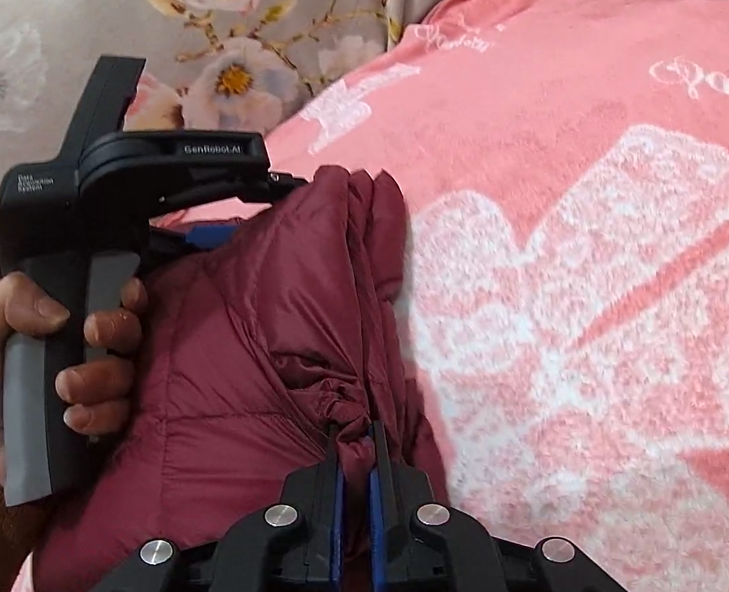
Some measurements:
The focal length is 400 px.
Find which of the spot at (x=504, y=91) and the jacket near (x=226, y=370) lies farther from the camera. The spot at (x=504, y=91)
I'd like the distance from the camera to the spot at (x=306, y=125). 66.1 centimetres
What distance separates the spot at (x=556, y=322) from the camera? 13.9 centimetres
Tell me the distance from the viewpoint to the spot at (x=483, y=202). 21.6 centimetres
Depth reading at the spot at (x=84, y=241)? 15.0 centimetres
I'd like to know how much farther the spot at (x=487, y=173) is than the spot at (x=176, y=142) from where the camera is. 8.2 centimetres
